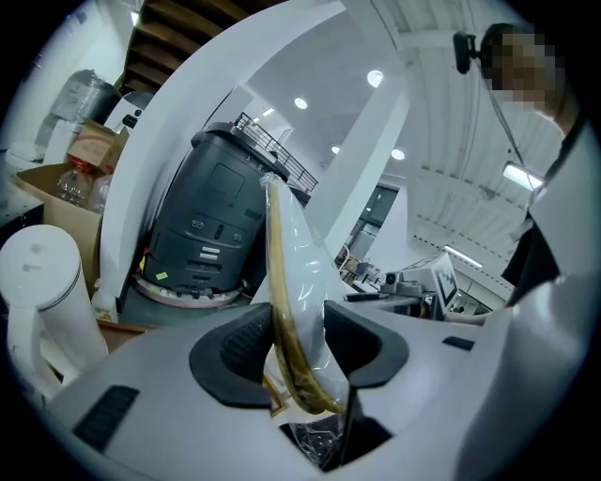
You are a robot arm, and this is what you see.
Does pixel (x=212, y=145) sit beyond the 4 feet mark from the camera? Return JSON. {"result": false}
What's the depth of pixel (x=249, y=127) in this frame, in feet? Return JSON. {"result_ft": 15}
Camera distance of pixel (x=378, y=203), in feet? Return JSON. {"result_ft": 19}
